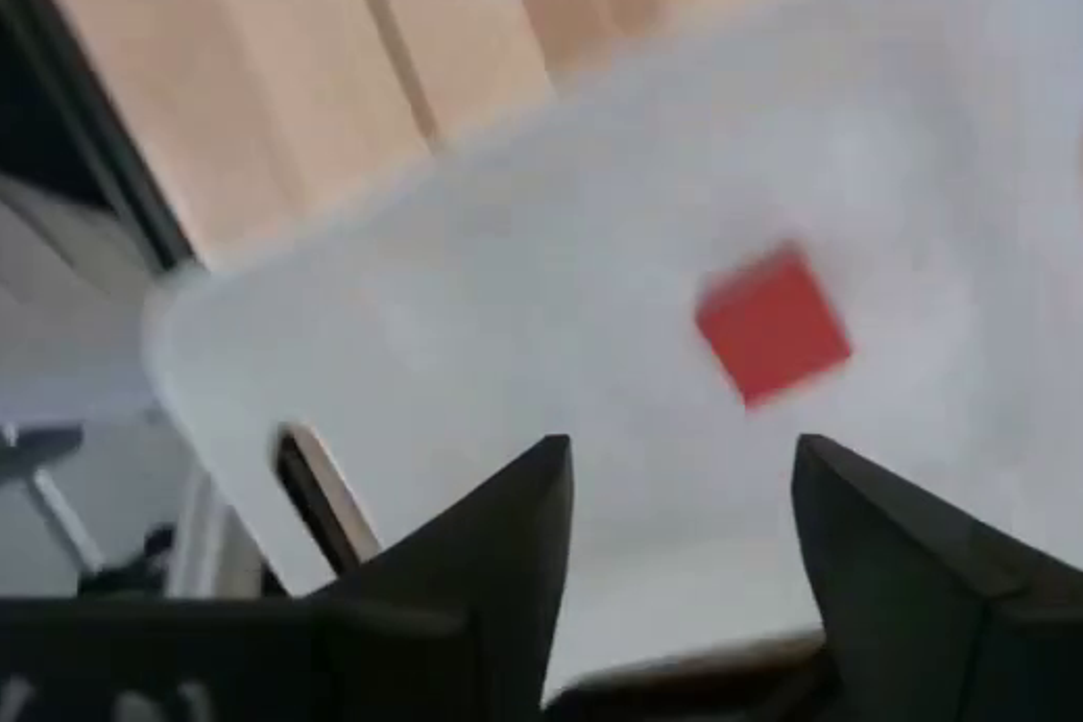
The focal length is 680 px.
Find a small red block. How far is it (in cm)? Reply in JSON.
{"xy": [766, 318], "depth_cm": 19.2}
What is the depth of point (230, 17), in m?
0.206
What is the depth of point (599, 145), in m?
0.197
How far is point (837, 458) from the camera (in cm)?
9.5
